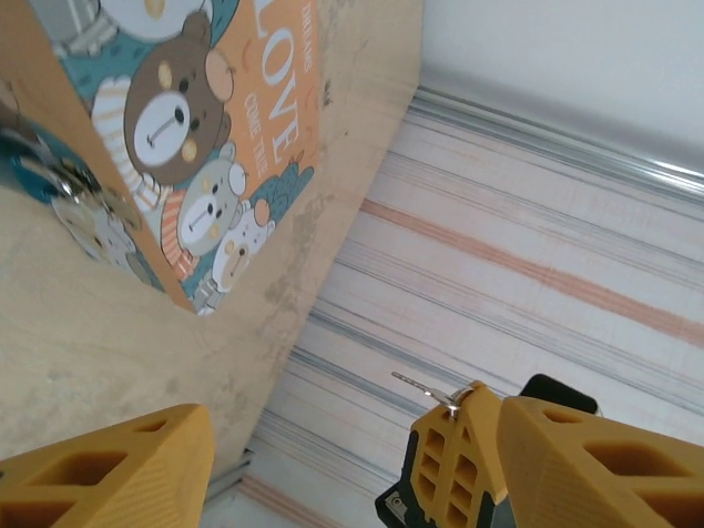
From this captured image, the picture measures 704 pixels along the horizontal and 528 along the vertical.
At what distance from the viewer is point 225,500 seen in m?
0.68

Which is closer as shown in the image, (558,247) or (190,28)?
(190,28)

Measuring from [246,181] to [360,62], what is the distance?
34.1cm

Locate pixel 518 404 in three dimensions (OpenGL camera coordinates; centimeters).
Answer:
(3.2, -2.7, -8.4)

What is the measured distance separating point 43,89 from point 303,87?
0.420ft

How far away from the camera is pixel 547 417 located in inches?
3.15

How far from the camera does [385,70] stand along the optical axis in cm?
57.7

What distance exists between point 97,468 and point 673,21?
784 millimetres

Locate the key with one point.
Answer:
(421,385)

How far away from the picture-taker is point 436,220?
0.80 meters

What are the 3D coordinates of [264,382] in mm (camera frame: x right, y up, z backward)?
(-126, -169, -622)

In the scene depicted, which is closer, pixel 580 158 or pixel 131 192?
pixel 131 192

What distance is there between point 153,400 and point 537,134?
2.531ft

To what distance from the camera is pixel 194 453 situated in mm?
84

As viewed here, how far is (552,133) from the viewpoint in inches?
31.54

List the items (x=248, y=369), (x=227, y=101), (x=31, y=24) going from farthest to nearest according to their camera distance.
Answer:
(x=248, y=369) → (x=227, y=101) → (x=31, y=24)

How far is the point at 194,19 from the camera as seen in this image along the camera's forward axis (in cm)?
13.5

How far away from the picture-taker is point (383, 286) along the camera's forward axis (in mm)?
779
